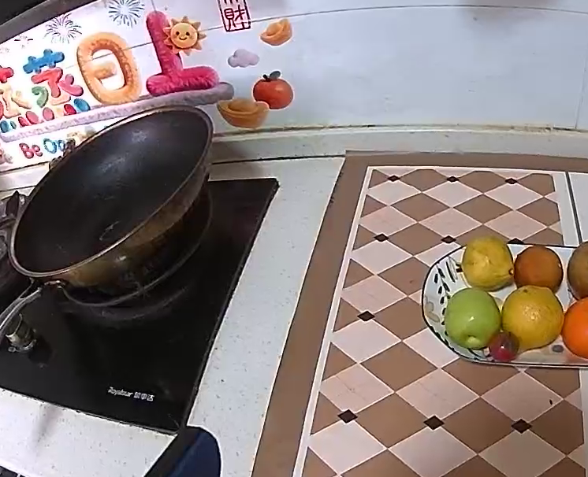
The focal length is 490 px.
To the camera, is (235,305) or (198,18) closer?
(235,305)

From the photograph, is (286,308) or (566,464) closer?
(566,464)

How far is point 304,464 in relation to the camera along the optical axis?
0.420 meters

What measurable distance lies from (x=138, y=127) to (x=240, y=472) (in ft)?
1.653

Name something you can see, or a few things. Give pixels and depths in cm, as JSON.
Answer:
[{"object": "black wok", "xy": [111, 198], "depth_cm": 69.2}, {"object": "oval patterned plate", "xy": [438, 285], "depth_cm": 50.1}]

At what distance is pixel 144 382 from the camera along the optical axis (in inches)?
20.91

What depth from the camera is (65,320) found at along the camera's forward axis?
0.643 metres

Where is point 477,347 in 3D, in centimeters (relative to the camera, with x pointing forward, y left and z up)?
(42.6, -17.3, -10.4)

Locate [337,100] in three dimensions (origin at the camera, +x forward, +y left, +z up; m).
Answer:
(0.698, -0.059, 0.207)

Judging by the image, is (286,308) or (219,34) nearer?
(286,308)

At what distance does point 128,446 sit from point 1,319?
0.199 metres

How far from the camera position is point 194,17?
64.9 cm

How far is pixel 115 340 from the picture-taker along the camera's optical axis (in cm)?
58.9

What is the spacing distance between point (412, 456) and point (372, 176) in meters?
0.415

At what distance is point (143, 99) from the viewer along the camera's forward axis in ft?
2.574

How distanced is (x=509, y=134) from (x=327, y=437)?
491 mm

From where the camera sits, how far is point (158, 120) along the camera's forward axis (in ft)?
2.222

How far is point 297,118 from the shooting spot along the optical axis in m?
0.740
